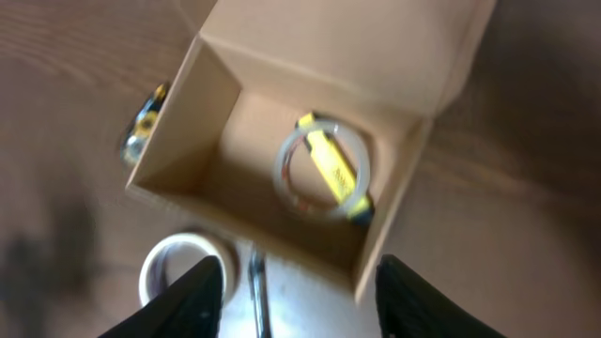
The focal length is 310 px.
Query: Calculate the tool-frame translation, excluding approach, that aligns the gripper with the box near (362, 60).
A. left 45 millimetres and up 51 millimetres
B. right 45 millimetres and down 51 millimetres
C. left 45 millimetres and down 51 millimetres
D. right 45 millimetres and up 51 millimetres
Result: D. right 45 millimetres and up 51 millimetres
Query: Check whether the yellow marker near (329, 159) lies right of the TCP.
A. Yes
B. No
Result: A. Yes
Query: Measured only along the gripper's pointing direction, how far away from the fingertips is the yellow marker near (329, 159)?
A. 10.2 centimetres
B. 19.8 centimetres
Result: B. 19.8 centimetres
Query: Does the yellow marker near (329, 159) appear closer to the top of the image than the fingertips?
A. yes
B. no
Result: A. yes
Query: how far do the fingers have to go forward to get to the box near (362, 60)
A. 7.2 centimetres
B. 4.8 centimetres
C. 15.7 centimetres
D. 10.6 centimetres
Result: C. 15.7 centimetres
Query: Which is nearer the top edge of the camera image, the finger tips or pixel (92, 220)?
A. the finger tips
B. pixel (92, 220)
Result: B. pixel (92, 220)
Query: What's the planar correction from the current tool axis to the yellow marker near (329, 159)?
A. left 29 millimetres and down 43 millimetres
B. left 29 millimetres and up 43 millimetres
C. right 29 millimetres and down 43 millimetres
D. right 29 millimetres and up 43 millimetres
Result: C. right 29 millimetres and down 43 millimetres
